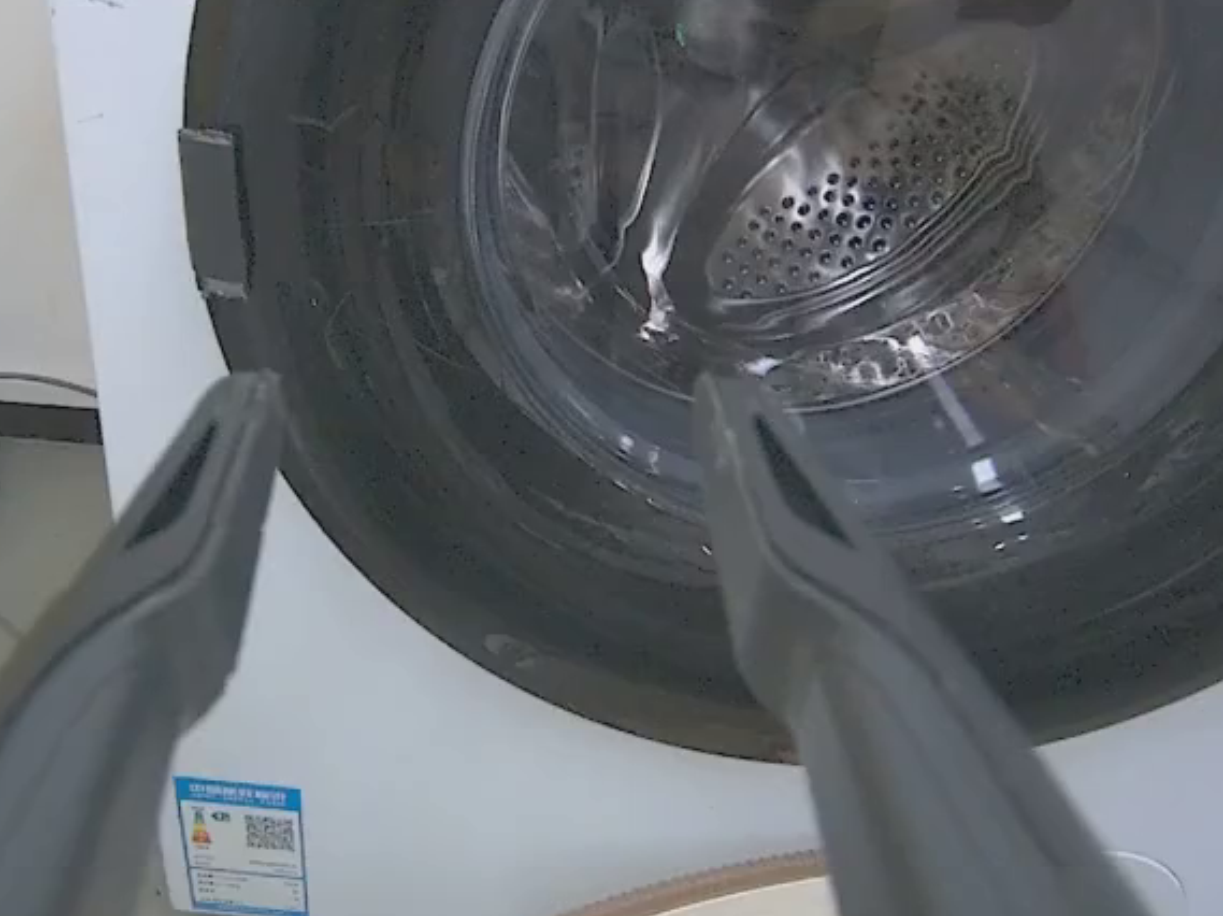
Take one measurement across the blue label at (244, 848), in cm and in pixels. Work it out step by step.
True size ≈ 7.1 cm
Edges: (181, 848), (306, 848)
Size in the image = 306 - 181 = 125 px
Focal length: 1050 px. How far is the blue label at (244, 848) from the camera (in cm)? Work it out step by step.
Distance from the camera = focal length · true size / size in the image = 1050 · 7.1 / 125 = 59.6 cm
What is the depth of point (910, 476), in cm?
47.0
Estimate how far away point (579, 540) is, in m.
0.449
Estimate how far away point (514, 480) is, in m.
0.442
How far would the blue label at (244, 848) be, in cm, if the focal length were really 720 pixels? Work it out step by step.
Distance from the camera = focal length · true size / size in the image = 720 · 7.1 / 125 = 40.9 cm
